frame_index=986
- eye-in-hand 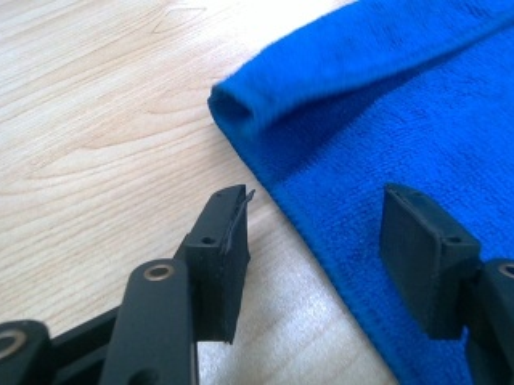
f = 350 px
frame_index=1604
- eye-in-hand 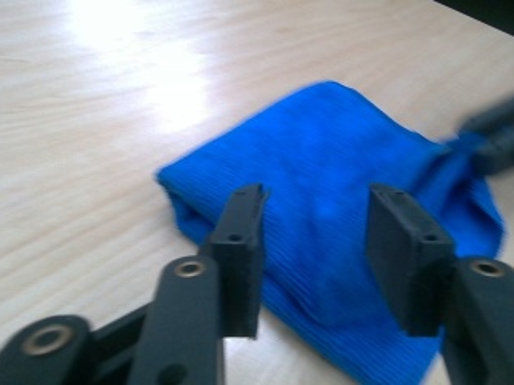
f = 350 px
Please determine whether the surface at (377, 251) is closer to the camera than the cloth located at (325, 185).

Yes.

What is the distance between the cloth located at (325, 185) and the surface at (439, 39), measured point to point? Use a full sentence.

From the cloth located at (325, 185) to the surface at (439, 39) it is 31.1 centimeters.

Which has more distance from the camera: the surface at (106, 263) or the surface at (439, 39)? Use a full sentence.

Of the surface at (439, 39) and the surface at (106, 263), the camera is farther from the surface at (439, 39).

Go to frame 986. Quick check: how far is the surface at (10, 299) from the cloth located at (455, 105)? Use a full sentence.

The distance separating the surface at (10, 299) and the cloth located at (455, 105) is roughly 17.1 centimeters.

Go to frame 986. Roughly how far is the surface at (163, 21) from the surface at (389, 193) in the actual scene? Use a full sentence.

The segment joining the surface at (163, 21) and the surface at (389, 193) has a length of 15.7 centimeters.

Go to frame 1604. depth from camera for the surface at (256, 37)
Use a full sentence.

In camera coordinates, the surface at (256, 37) has a depth of 32.9 centimeters.

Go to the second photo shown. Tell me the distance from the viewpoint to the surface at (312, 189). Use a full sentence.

The depth of the surface at (312, 189) is 18.5 centimeters.

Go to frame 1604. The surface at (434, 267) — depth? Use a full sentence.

Seen from the camera, the surface at (434, 267) lies at a depth of 6.9 centimeters.

